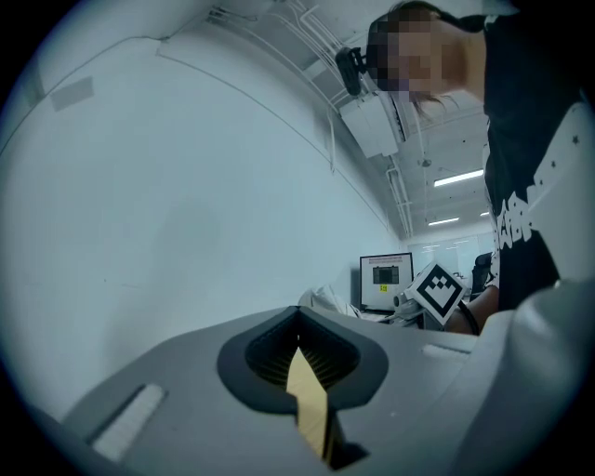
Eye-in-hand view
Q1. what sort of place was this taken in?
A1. an indoor room, like an office or lab

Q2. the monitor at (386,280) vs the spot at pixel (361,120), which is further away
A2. the spot at pixel (361,120)

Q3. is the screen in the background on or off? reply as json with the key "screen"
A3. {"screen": "on"}

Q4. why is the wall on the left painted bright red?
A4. it isn't red, the wall on the left is a plain pale colour.

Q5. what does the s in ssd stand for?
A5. solid

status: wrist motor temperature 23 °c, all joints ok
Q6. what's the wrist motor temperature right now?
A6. 23 °c

